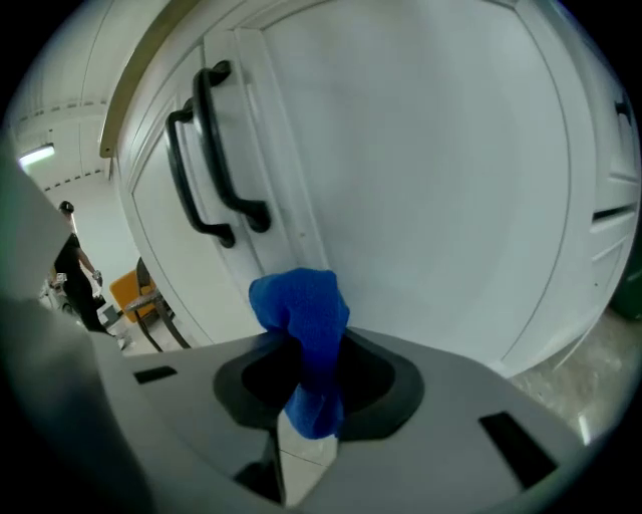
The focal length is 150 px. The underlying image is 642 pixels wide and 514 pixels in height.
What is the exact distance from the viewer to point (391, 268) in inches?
3.50

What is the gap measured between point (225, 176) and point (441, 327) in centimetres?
18.6

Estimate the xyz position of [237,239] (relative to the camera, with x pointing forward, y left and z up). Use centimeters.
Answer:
(10.9, 6.6, 1.1)

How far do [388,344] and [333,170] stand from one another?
0.096 metres

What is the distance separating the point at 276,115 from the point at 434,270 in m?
0.130

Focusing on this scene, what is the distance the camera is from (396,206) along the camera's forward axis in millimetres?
72

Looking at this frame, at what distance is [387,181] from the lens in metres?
0.068

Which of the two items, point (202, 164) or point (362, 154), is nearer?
point (362, 154)

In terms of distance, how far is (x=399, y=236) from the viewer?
0.259 ft

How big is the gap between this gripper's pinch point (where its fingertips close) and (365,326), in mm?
46

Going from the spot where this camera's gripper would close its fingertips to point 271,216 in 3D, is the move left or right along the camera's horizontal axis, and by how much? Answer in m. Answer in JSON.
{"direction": "left", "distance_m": 0.026}

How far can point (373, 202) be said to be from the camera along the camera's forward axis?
75mm

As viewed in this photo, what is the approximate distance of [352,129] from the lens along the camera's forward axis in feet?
0.198

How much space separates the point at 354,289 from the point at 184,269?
219 millimetres

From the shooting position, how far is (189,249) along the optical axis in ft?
0.453

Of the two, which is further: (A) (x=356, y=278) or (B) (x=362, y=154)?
(A) (x=356, y=278)

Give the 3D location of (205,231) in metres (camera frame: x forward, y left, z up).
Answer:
(0.090, 0.082, 0.015)

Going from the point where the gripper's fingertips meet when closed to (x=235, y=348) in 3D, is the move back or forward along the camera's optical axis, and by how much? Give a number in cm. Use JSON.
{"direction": "back", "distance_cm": 4.3}

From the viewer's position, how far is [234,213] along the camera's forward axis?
3.87 inches

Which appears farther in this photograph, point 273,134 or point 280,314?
point 280,314

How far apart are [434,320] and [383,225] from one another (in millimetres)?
91

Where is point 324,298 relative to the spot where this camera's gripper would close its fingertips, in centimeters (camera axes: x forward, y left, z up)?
(-1.8, -0.8, 2.6)

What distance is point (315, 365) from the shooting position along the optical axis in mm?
79

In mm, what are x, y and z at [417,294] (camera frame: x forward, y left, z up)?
(92, -66, -29)

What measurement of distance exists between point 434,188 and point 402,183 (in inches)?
0.68
